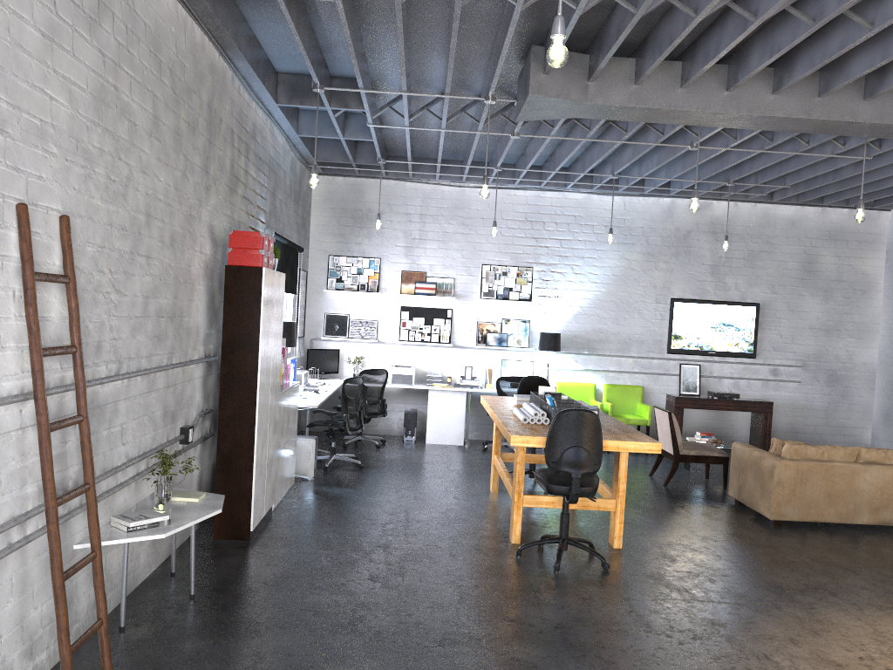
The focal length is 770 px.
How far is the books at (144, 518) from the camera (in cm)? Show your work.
Endpoints: (111, 523), (169, 514)
True size ≈ 32.0 cm
Apparent size = √((169 − 111)² + (523 − 514)²) = 59 px
Distance from the camera = focal length × true size ÷ apparent size = 770 × 32.0 ÷ 59 = 417.6 cm
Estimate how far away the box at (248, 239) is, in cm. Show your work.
Endpoints: (228, 239), (274, 241)
True size ≈ 33.9 cm
Apparent size = √((274 − 228)² + (241 − 239)²) = 46 px
Distance from the camera = focal length × true size ÷ apparent size = 770 × 33.9 ÷ 46 = 567.5 cm
